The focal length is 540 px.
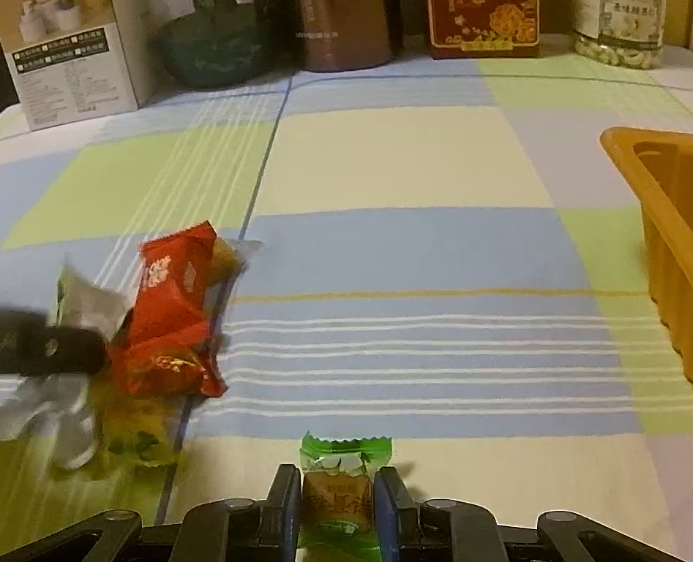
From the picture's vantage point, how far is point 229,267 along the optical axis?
271 millimetres

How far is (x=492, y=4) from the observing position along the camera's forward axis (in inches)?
17.69

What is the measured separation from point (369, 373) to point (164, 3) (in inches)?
16.58

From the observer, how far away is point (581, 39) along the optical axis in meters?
0.48

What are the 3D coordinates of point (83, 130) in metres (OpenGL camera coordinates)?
(-0.247, 0.150, -0.467)

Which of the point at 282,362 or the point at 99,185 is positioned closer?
the point at 282,362

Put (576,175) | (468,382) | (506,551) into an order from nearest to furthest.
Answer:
(506,551) < (468,382) < (576,175)

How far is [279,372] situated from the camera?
21.5cm

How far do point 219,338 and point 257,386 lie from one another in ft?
0.12

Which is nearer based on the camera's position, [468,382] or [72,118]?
[468,382]

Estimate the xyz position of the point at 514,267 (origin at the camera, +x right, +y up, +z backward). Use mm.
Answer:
(79, 7, -249)

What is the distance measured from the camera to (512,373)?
20.1 centimetres

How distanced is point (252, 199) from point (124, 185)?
11.0 centimetres

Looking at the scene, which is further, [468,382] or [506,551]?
[468,382]

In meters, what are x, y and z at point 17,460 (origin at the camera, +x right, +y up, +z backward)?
(-0.138, -0.071, -0.190)

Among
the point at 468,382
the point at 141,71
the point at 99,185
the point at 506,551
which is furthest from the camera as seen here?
the point at 141,71

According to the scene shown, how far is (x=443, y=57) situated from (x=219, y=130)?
0.739 ft

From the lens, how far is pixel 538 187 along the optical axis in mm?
302

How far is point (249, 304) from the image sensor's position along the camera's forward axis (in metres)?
0.25

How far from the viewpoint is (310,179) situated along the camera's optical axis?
0.34 metres

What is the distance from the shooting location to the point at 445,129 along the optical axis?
0.37 meters

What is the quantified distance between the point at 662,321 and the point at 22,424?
0.28 metres

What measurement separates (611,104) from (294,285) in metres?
0.32
